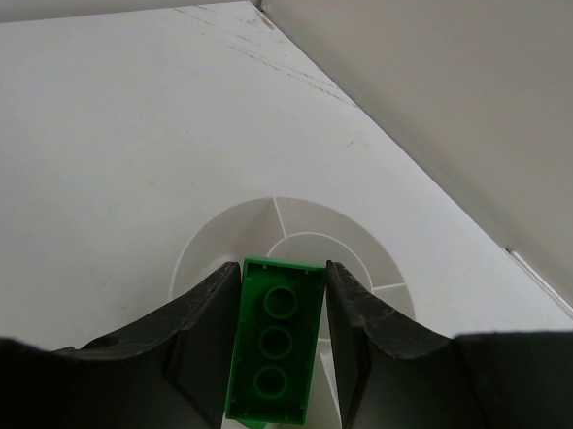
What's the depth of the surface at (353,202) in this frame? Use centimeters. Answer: 40.4 centimeters
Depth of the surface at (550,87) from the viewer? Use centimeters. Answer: 36.4 centimeters
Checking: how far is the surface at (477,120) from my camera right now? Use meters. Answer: 0.428 meters
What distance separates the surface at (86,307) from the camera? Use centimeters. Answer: 26.9 centimeters
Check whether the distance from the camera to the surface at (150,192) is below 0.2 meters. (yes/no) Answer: no
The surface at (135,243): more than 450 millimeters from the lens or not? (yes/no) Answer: no
